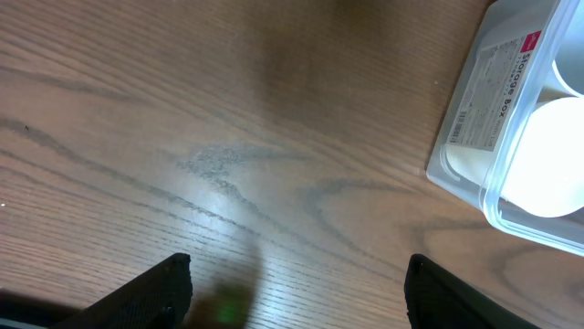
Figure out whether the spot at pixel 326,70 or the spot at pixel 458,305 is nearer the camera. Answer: The spot at pixel 458,305.
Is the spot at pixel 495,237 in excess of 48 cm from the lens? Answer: No.
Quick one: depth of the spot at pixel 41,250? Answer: ~25.4 cm.
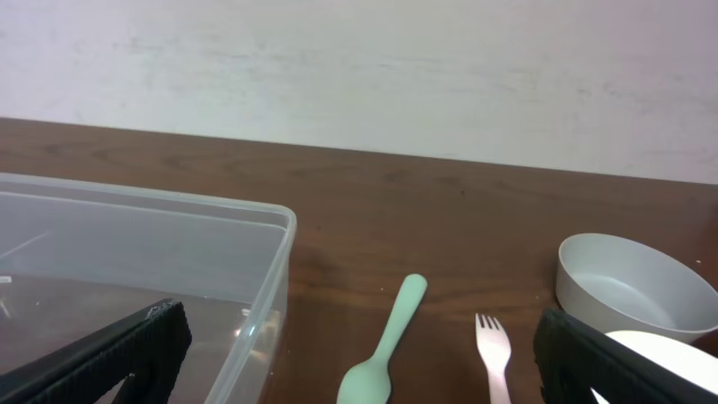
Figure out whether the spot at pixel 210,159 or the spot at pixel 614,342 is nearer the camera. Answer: The spot at pixel 614,342.
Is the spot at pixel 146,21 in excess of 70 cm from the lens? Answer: No.
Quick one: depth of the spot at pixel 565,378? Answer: ~8.2 cm.
